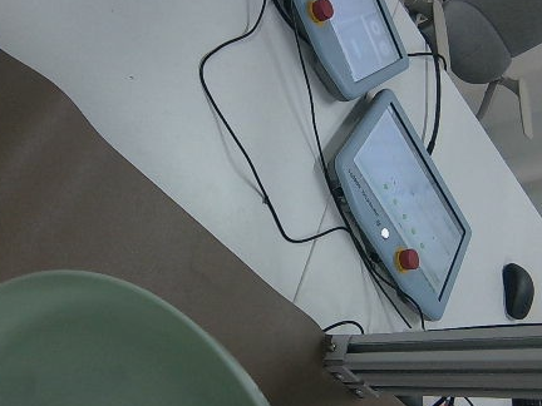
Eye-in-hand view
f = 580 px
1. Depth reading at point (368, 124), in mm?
823
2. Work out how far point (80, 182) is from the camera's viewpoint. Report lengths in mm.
403
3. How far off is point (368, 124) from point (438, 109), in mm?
286
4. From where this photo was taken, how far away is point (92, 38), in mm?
553
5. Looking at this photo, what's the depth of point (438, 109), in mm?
1049
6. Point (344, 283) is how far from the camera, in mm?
758
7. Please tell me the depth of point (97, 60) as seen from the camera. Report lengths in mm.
553
